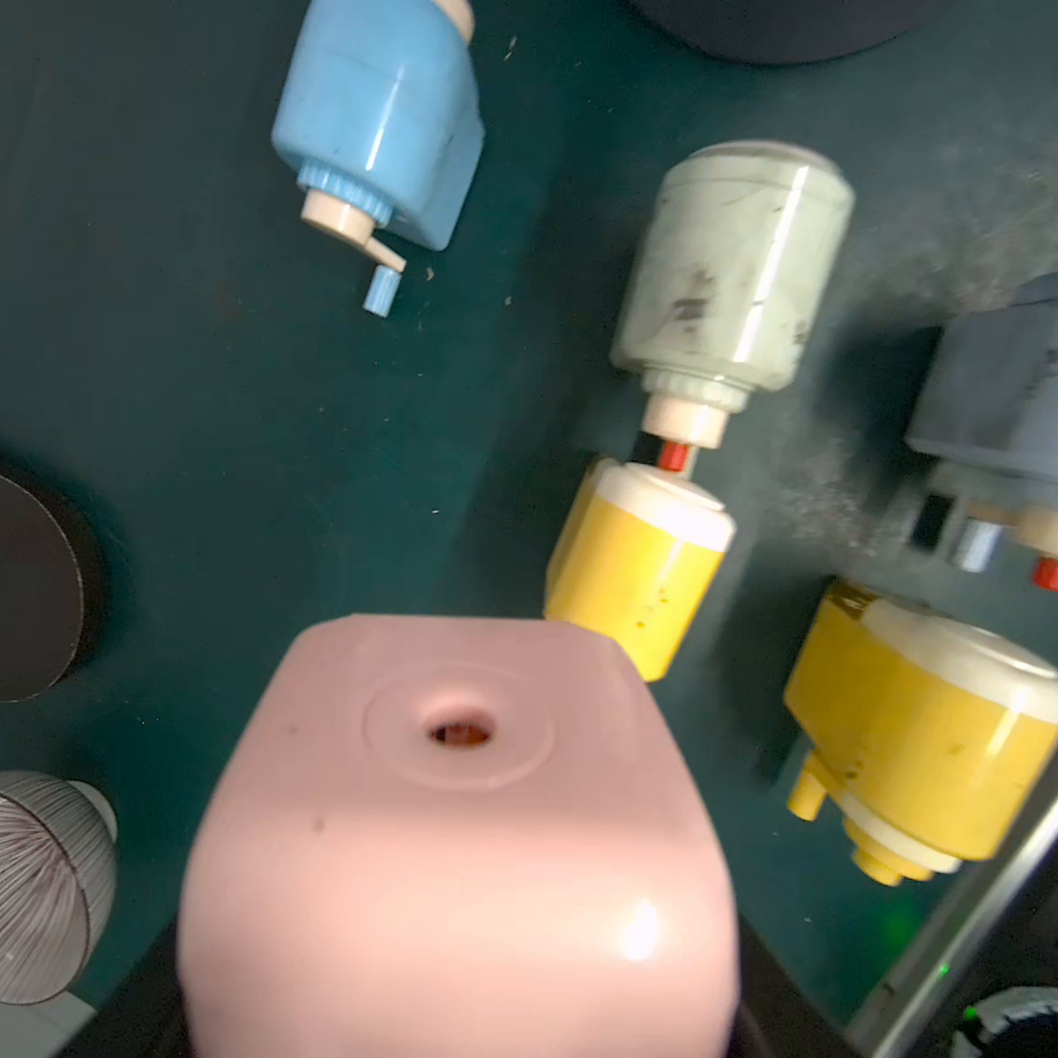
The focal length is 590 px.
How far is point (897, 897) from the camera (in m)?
0.276
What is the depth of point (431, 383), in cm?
28.0
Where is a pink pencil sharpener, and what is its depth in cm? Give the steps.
Position in the image: (458, 824)
Edge pixels: (197, 836), (716, 836)
Size in pixels = 716 - 197 = 519 px
Physical size ~ 5.6 cm
Distance from the camera = focal length * physical size / size in pixels = 590 * 5.6 / 519 = 6.4 cm
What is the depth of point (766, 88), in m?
0.239
